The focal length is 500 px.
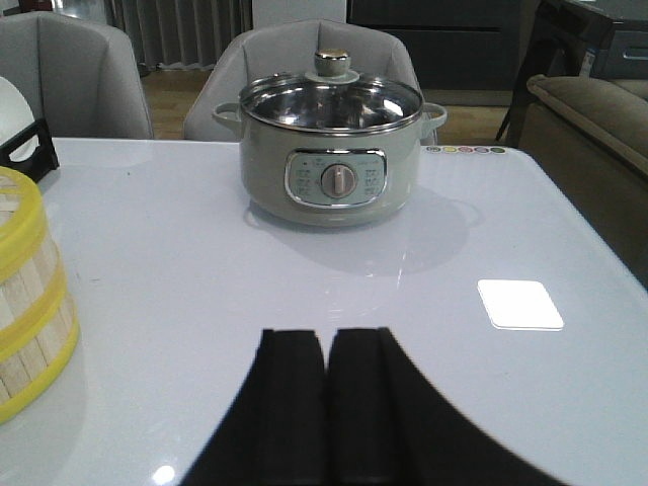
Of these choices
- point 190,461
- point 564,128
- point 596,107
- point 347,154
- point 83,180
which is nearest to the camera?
point 190,461

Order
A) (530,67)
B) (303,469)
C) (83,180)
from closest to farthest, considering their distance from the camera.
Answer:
1. (303,469)
2. (83,180)
3. (530,67)

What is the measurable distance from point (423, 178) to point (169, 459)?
0.55m

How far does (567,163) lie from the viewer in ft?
4.69

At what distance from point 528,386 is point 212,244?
0.38 meters

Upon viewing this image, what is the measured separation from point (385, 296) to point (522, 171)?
0.42 meters

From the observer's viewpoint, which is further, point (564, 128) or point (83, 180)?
point (564, 128)

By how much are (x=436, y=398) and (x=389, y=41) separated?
982mm

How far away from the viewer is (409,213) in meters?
0.69

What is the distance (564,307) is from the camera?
533 millimetres

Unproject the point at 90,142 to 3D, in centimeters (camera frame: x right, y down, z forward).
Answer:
(-39.0, -15.1, 85.2)

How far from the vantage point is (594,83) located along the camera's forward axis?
1.46 m

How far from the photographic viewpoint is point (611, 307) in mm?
536

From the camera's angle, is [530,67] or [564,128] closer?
[564,128]

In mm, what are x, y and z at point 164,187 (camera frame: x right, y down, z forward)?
(-227, -63, 728)

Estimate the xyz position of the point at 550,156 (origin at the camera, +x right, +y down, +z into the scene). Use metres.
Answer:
(0.697, -0.227, 1.526)

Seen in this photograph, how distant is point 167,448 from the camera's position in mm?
382

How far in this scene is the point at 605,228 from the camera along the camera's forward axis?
123.8 centimetres

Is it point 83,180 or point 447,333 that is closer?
point 447,333

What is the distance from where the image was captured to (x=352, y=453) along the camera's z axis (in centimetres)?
8.1

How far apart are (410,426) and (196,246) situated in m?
0.55

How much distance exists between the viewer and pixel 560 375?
0.45 meters

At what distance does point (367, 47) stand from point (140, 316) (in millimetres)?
699
